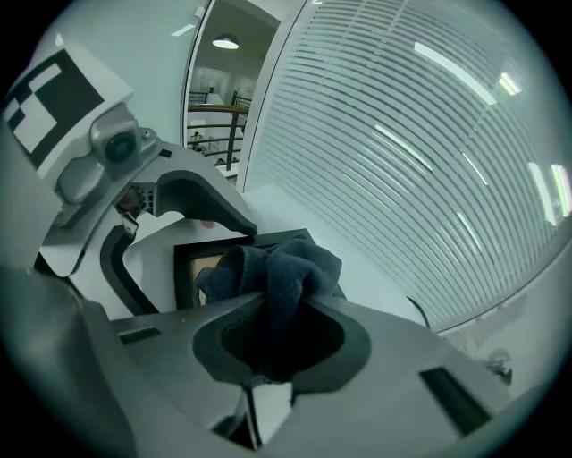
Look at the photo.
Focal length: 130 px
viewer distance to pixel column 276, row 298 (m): 0.087
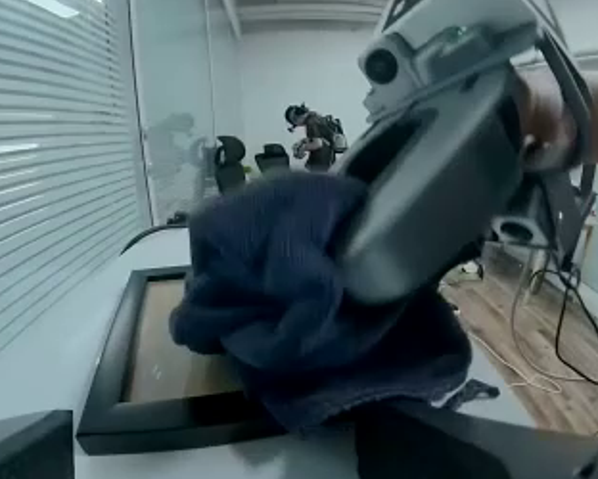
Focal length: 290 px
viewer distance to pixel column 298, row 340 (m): 0.099
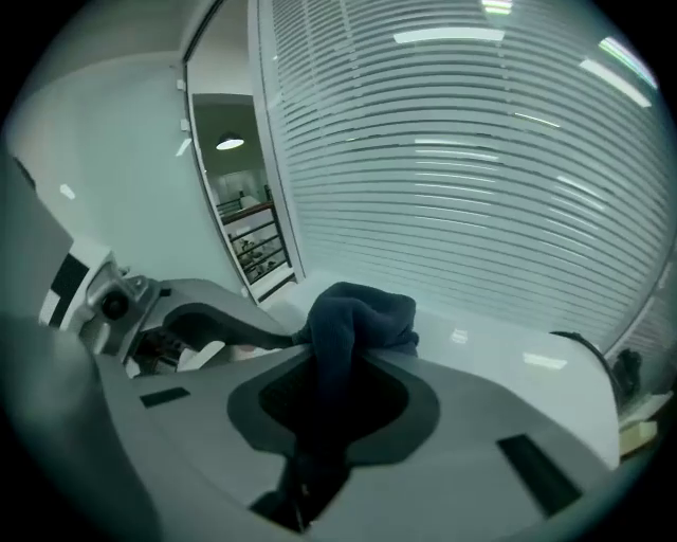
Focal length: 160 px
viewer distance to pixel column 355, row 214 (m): 0.374
